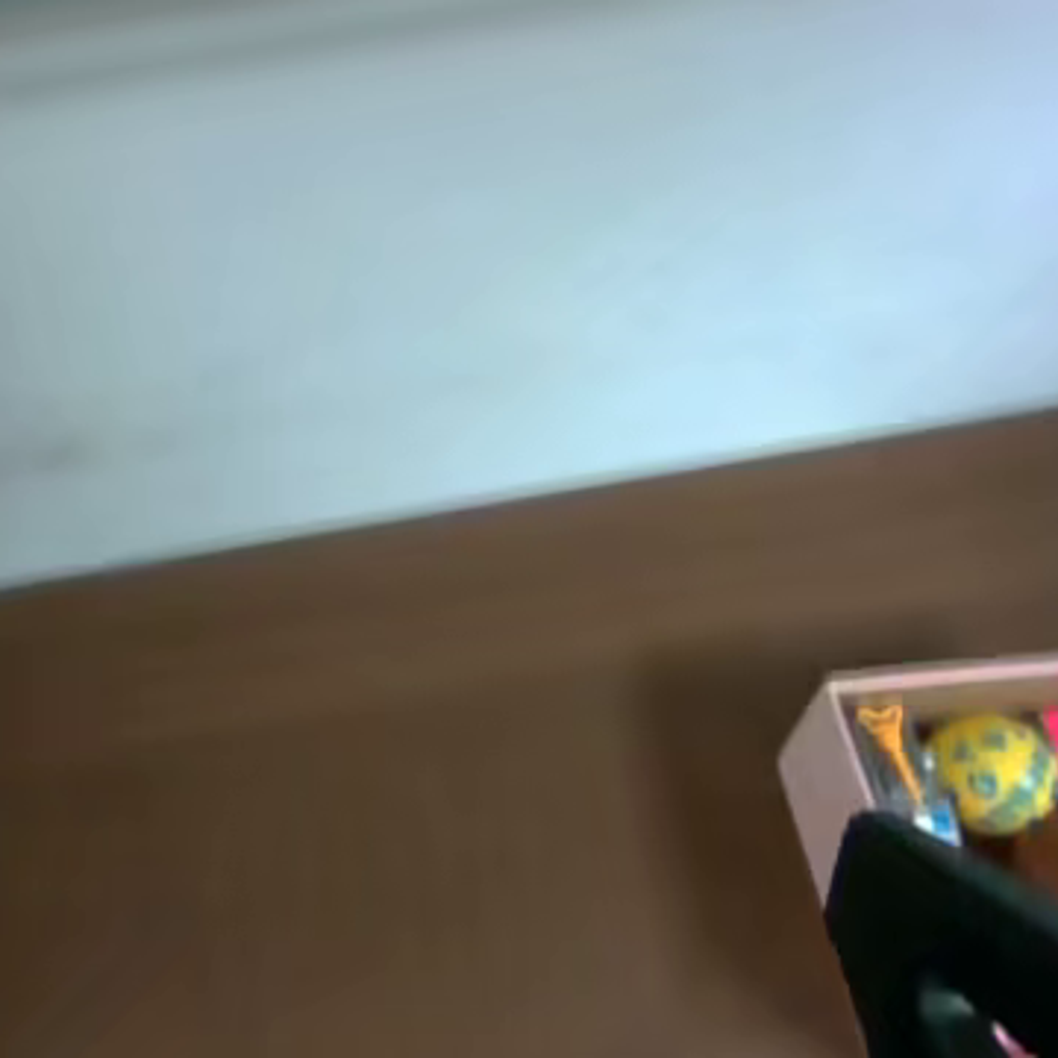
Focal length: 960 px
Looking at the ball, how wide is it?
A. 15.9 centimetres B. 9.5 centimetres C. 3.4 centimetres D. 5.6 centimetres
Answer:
D
